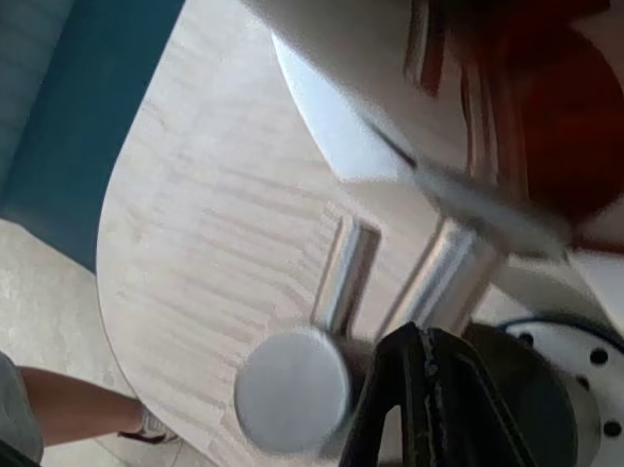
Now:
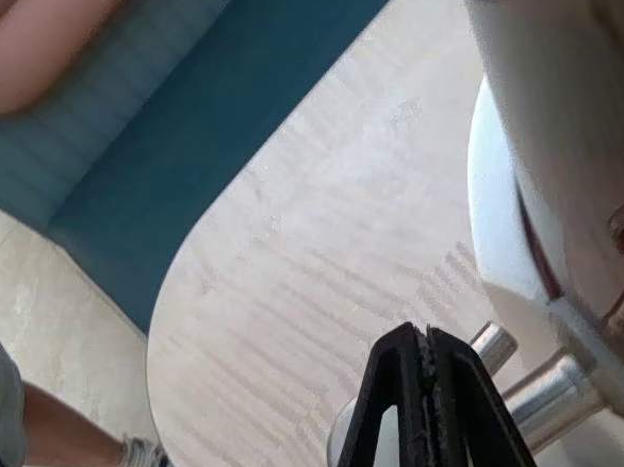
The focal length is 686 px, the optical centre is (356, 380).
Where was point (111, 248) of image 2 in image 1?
[64, 213]
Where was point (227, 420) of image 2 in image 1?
[191, 359]
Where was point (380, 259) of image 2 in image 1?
[294, 160]
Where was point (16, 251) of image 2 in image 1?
out of view
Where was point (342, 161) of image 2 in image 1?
[234, 66]
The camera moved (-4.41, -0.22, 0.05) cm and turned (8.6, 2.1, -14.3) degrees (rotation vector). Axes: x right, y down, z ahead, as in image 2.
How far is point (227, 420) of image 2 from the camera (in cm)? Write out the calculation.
Same point in image 1: (191, 359)
Lens distortion: small
With the camera's turn undone = (191, 359) rotated by (-8.6, -2.1, 14.3) degrees = (162, 418)
Parallax in x = 162 − 227 = -65 px
Pixels from centre = 162 − 356 = -194 px
Depth = (focal length × move right − pixels from centre × move ahead) ÷ parallax = (686 × (-4.41) − (-194) × 0.05) ÷ (-65) = (-3025.26 − (-9.7)) ÷ (-65) = -3015.56 ÷ (-65) = 46.4 cm
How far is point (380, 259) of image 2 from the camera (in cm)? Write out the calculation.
Same point in image 1: (294, 160)
Lens distortion: small
With the camera's turn undone = (294, 160) rotated by (-8.6, -2.1, 14.3) degrees = (313, 257)
Parallax in x = 313 − 380 = -67 px
Pixels from centre = 313 − 356 = -43 px
Depth = (focal length × move right − pixels from centre × move ahead) ÷ parallax = (686 × (-4.41) − (-43) × 0.05) ÷ (-67) = (-3025.26 − (-2.15)) ÷ (-67) = -3023.11 ÷ (-67) = 45.1 cm
